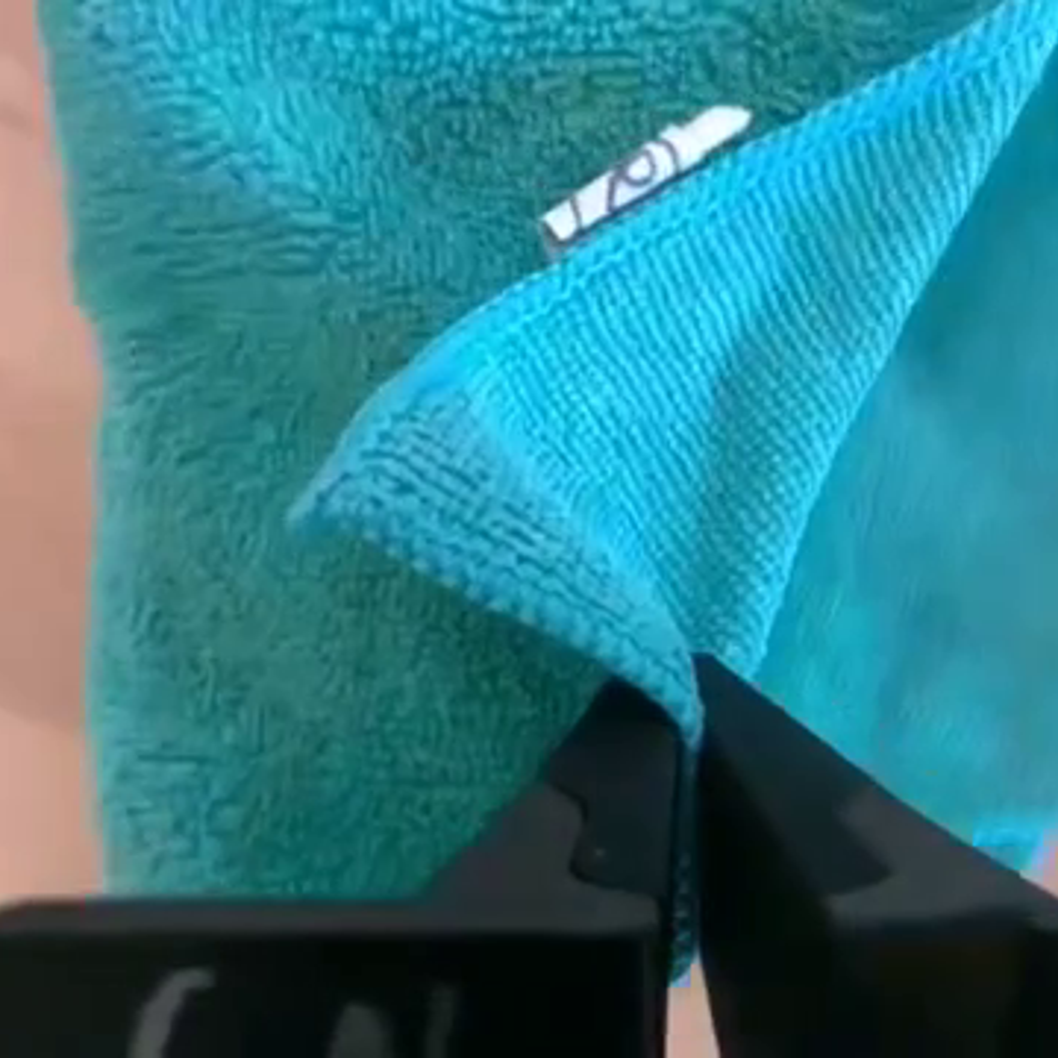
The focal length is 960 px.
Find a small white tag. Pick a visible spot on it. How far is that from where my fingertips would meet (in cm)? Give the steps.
Where the fingertips would meet: pixel (685, 690), depth ≈ 10.9 cm
Small white tag: pixel (692, 142), depth ≈ 12.7 cm
Forward = object depth - fingertip depth = 12.7 - 10.9 = 1.8 cm
Right of the fingertips ≈ 0.3 cm
Down from the fingertips ≈ -7.0 cm
Straight-line distance = √(forward² + right² + down²) = √(1.8² + 0.3² + (-7.0)²) = 7.2 cm
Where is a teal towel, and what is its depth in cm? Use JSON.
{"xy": [501, 471], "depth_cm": 10.1}
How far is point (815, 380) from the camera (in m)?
0.12
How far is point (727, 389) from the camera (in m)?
0.12
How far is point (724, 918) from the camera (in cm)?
8.1
